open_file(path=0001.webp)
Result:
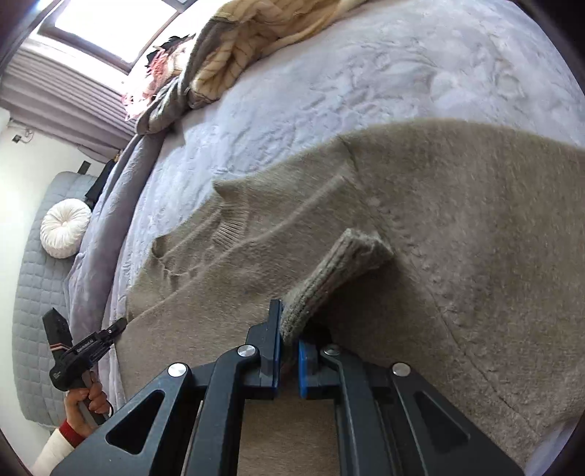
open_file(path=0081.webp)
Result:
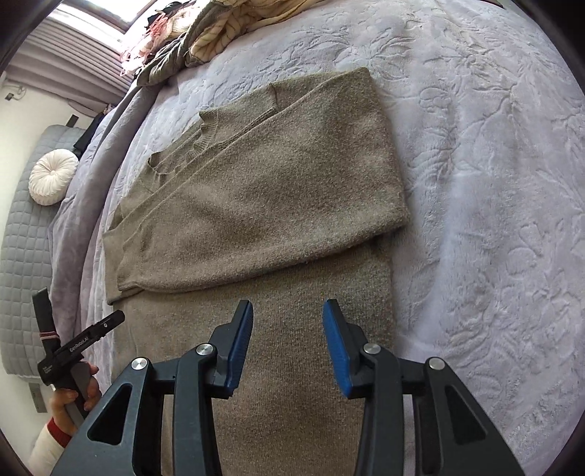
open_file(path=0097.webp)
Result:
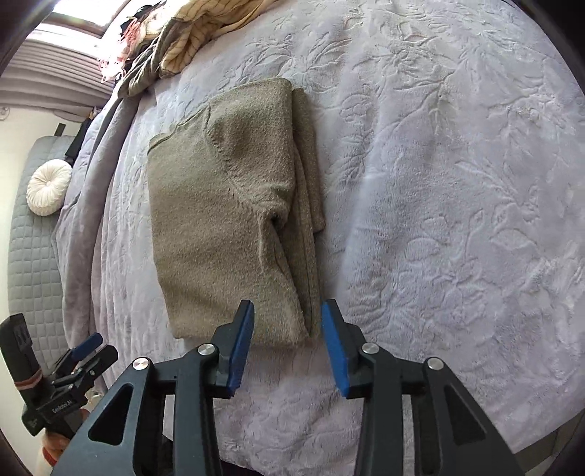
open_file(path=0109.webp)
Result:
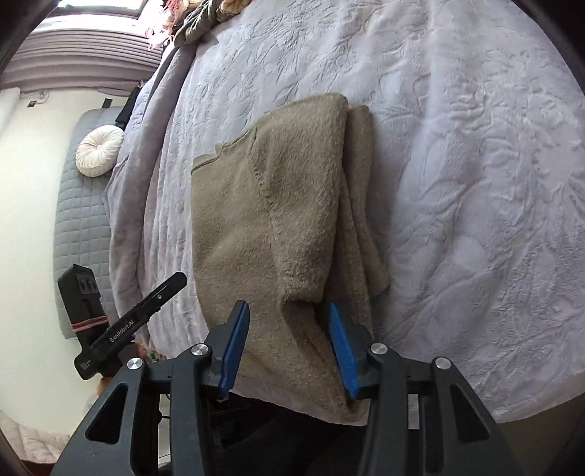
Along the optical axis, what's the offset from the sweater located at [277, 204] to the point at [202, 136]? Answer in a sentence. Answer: The range offset of the point at [202, 136] beyond the sweater located at [277, 204] is 0.180 m.
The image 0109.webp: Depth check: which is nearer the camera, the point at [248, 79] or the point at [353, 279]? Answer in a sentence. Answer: Out of the point at [248, 79] and the point at [353, 279], closest to the camera is the point at [353, 279].
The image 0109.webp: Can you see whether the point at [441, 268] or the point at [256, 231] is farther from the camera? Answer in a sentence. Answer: Out of the point at [441, 268] and the point at [256, 231], the one further from the camera is the point at [256, 231].
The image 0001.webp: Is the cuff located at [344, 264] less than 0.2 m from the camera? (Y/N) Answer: Y
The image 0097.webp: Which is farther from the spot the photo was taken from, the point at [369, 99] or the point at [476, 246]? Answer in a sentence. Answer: Of the pair the point at [369, 99] and the point at [476, 246], the one farther out is the point at [369, 99].
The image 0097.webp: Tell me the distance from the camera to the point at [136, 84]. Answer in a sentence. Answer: From the lens, the point at [136, 84] is about 0.340 m away.
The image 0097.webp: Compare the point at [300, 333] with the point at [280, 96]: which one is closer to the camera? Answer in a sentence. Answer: The point at [300, 333] and the point at [280, 96] differ in depth, and the closer of them is the point at [300, 333].
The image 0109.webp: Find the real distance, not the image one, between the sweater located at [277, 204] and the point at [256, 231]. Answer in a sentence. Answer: A straight line from the sweater located at [277, 204] to the point at [256, 231] would be 0.027 m long.
